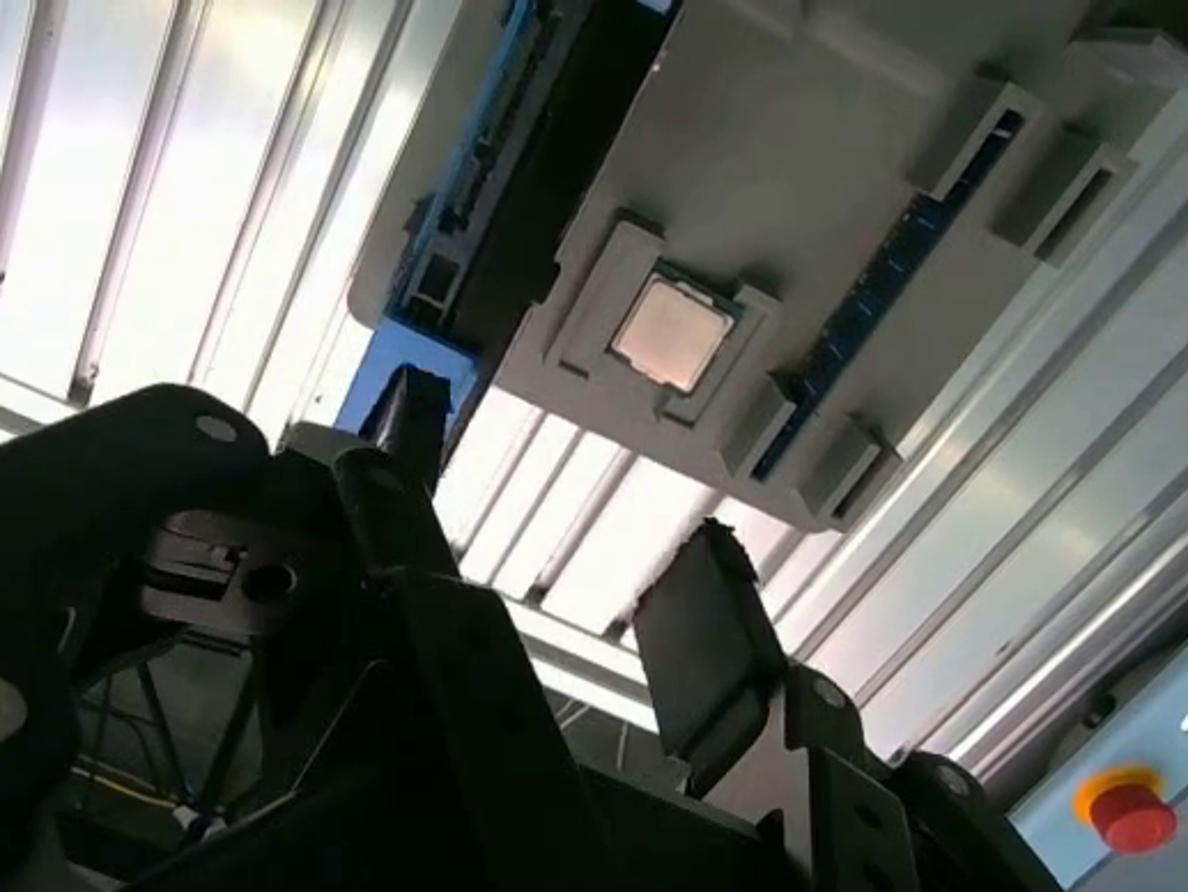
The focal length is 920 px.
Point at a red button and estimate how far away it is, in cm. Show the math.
Pixel: (1136, 821)
Edge pixels: (1106, 793), (1161, 848)
Size in the image = sqrt((1161 - 1106)^2 + (848 - 793)^2) = 78 px
True size: about 3.1 cm
Distance = focal length * true size / size in the image = 920 * 3.1 / 78 = 36.6 cm
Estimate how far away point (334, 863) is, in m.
0.069
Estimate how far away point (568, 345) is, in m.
0.318
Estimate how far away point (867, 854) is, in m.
0.087
